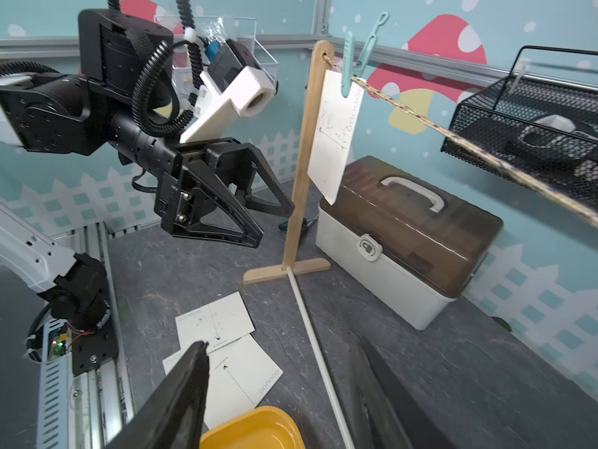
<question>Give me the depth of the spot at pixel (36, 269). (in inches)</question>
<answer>13.8</answer>
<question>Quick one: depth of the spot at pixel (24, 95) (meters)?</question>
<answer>0.182</answer>
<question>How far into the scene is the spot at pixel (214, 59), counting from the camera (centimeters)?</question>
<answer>19.2</answer>
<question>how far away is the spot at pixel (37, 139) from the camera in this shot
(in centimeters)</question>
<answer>20.7</answer>
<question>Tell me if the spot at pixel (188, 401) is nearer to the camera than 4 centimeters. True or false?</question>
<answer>False</answer>
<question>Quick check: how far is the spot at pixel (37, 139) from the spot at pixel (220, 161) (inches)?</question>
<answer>6.7</answer>
